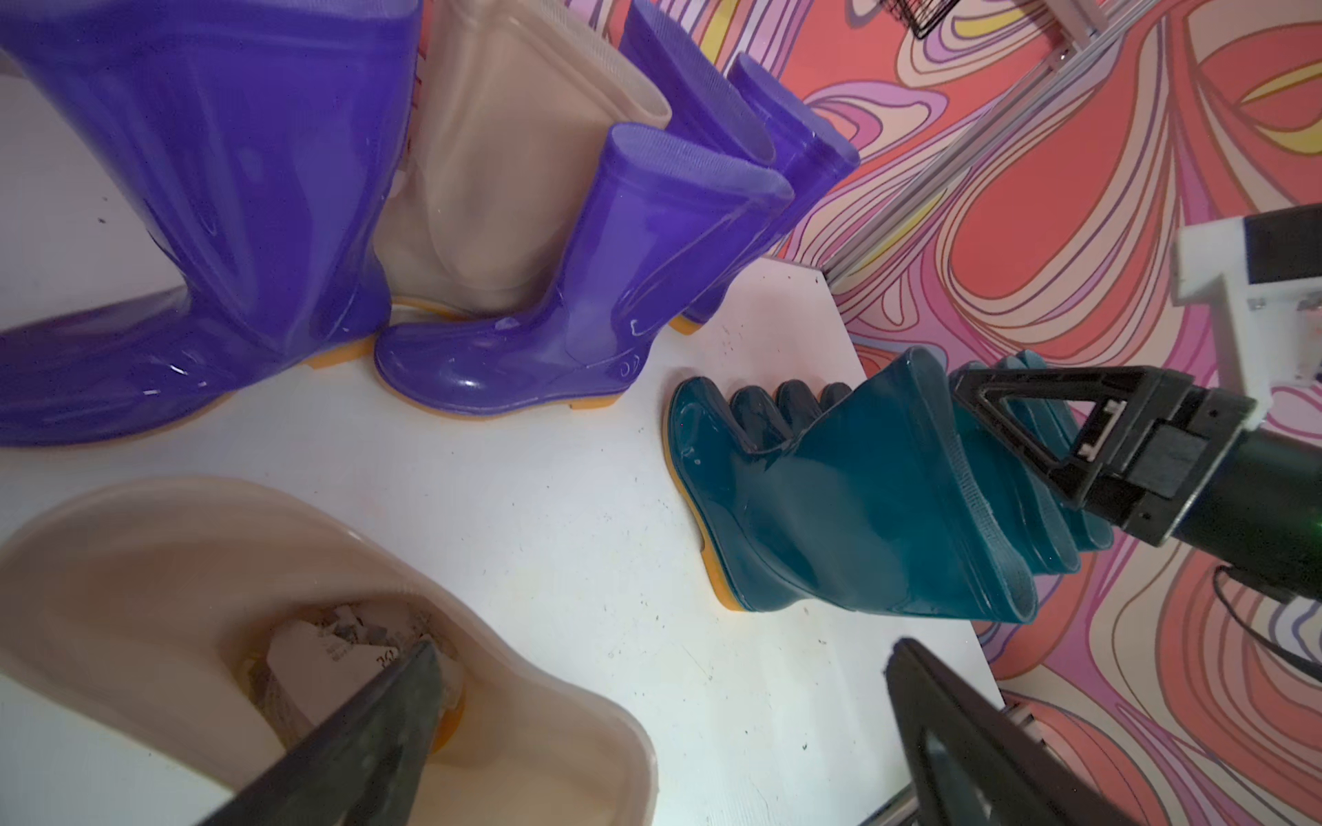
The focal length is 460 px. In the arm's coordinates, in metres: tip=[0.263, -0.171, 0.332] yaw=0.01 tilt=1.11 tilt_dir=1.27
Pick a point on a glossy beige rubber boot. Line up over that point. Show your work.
Glossy beige rubber boot: pixel (530, 87)
Spot straight below the gripper: (552, 683)
Offset right in the image ~ -0.050 m
Offset up in the image ~ 0.321 m
Image right, in the arm's axes = (cos(yaw), sin(yaw)) = (cos(0.01), sin(0.01)) = (1.000, 0.010)
Image up, in the arm's axes = (-sin(yaw), cos(yaw)) = (-0.010, 1.000)
Move = offset right * image right + offset up * image up = -0.050 * (1.000, 0.010) + 0.321 * (-0.010, 1.000) = (-0.053, 0.321) m
New position = tip + move = (0.263, -0.171) + (-0.053, 0.321) = (0.210, 0.150) m
Length of the move = sqrt((-0.053)**2 + 0.321**2) = 0.325 m
Lined up before the move (within 0.02 m)? 0.325 >= 0.02, so no
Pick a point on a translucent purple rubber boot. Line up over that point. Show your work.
Translucent purple rubber boot: pixel (236, 107)
Spot straight below the gripper: (552, 683)
Offset right in the image ~ -0.157 m
Offset up in the image ~ 0.199 m
Image right, in the arm's axes = (cos(yaw), sin(yaw)) = (cos(0.01), sin(0.01)) = (1.000, 0.010)
Image up, in the arm's axes = (-sin(yaw), cos(yaw)) = (-0.010, 1.000)
Move = offset right * image right + offset up * image up = -0.157 * (1.000, 0.010) + 0.199 * (-0.010, 1.000) = (-0.159, 0.197) m
New position = tip + move = (0.263, -0.171) + (-0.159, 0.197) = (0.104, 0.026) m
Length of the move = sqrt((-0.159)**2 + 0.197**2) = 0.253 m
Lined up before the move (within 0.02 m)? 0.253 >= 0.02, so no
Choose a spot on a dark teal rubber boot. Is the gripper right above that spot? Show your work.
Dark teal rubber boot: pixel (837, 500)
Spot straight below the gripper: (552, 683)
Offset right in the image ~ 0.242 m
Offset up in the image ~ 0.126 m
Image right, in the arm's axes = (cos(yaw), sin(yaw)) = (cos(0.01), sin(0.01)) = (1.000, 0.010)
Image up, in the arm's axes = (-sin(yaw), cos(yaw)) = (-0.010, 1.000)
Move = offset right * image right + offset up * image up = 0.242 * (1.000, 0.010) + 0.126 * (-0.010, 1.000) = (0.241, 0.128) m
New position = tip + move = (0.263, -0.171) + (0.241, 0.128) = (0.504, -0.043) m
Length of the move = sqrt(0.241**2 + 0.128**2) = 0.273 m
Lined up (within 0.02 m)? 0.273 >= 0.02, so no
